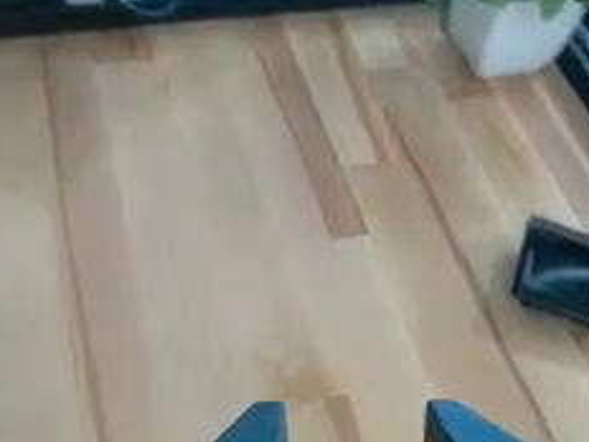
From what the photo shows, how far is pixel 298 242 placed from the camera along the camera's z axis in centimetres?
46.5

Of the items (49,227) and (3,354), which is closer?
(3,354)

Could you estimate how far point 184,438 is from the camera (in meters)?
0.38

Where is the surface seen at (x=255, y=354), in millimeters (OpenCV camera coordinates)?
(-20, 68, 416)

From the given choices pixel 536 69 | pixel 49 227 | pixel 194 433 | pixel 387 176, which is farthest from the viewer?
pixel 536 69

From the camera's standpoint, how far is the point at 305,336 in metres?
0.43

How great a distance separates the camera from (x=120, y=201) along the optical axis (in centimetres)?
47.1

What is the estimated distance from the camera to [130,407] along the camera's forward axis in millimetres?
389

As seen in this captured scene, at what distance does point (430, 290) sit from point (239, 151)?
145 millimetres

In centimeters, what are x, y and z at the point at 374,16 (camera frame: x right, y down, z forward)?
(5.7, -14.5, 60.9)

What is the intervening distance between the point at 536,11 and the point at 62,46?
0.990 feet

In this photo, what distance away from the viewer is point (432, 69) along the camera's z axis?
0.58m

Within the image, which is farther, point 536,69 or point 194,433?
point 536,69

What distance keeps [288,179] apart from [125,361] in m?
0.15

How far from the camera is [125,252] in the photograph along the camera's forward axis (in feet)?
1.47

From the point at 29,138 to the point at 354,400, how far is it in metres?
0.25

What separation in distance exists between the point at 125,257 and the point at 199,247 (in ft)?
0.13

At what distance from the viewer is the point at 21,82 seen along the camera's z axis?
0.53m

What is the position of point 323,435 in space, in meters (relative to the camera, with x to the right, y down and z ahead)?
(0.014, 0.103, 0.390)

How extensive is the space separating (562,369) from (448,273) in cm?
8.1

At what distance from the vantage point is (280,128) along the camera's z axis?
524mm

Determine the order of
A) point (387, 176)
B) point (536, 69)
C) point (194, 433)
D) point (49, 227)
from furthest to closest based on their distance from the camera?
point (536, 69), point (387, 176), point (49, 227), point (194, 433)

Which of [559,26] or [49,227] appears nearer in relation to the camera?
[49,227]
